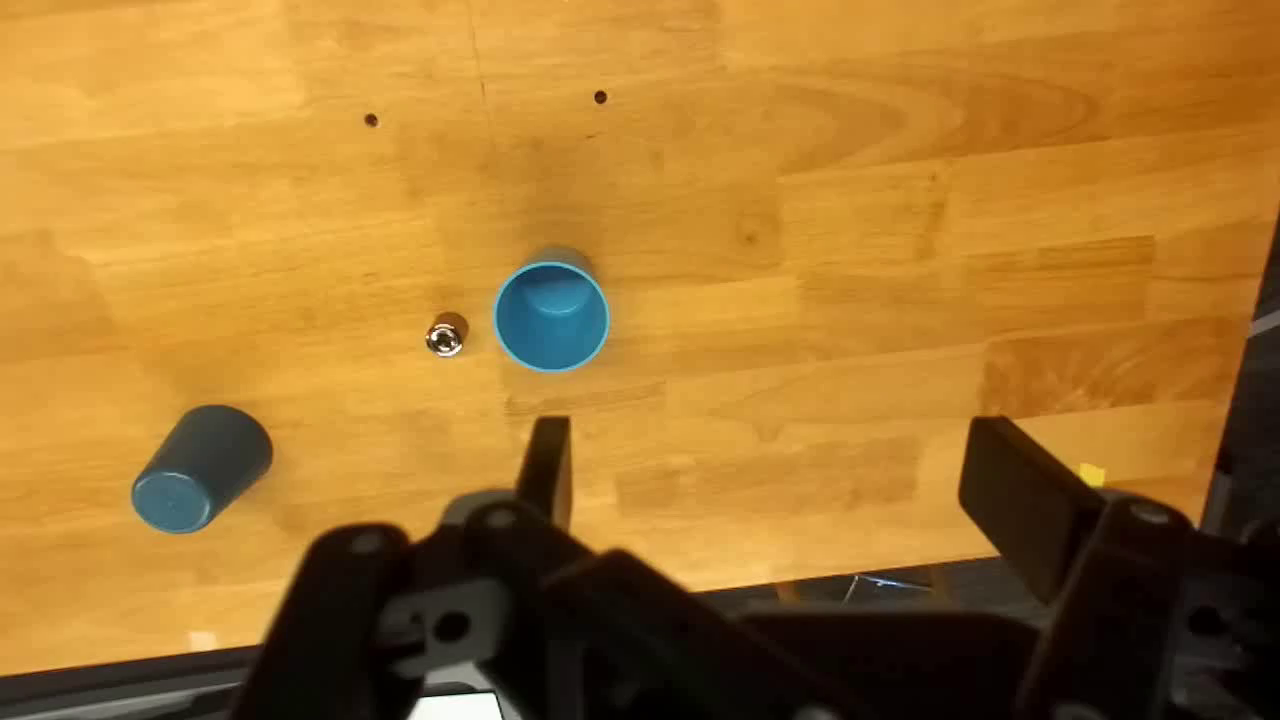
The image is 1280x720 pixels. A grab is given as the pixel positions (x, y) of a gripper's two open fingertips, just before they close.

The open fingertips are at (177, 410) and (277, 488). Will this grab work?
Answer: No

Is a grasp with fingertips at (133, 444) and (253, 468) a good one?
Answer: Yes

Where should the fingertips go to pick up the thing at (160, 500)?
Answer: [[146, 441], [245, 508]]

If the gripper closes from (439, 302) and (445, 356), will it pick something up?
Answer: Yes

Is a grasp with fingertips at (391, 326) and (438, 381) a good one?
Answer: No

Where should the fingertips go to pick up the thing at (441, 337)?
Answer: [[422, 315], [478, 344]]

